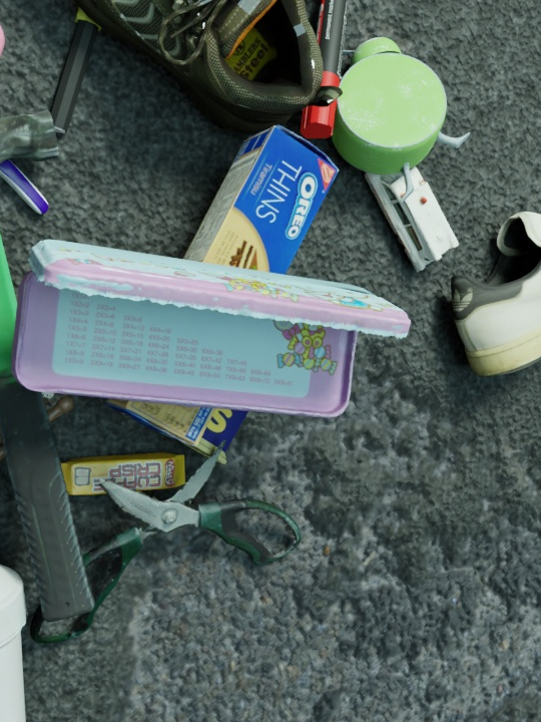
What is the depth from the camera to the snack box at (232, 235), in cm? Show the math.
Edge pixels: (307, 140), (161, 433)
Real size across the view ≈ 21.3 cm
Size in the image = √((307 − 161)² + (433 − 140)²) = 327 px
Focal length ≈ 920 px
Distance from the camera = focal length × real size ÷ size in the image = 920 × 21.3 ÷ 327 = 59.9 cm
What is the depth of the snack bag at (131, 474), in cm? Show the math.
Edge pixels: (63, 478), (185, 469)
Real size across the view ≈ 8.8 cm
Size in the image = √((185 − 63)² + (478 − 469)²) = 122 px
Distance from the camera = focal length × real size ÷ size in the image = 920 × 8.8 ÷ 122 = 66.4 cm
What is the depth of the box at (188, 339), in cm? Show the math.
Edge pixels: (18, 296), (409, 331)
Real size across the view ≈ 22.1 cm
Size in the image = √((409 − 18)² + (331 − 296)²) = 393 px
Distance from the camera = focal length × real size ÷ size in the image = 920 × 22.1 ÷ 393 = 51.7 cm
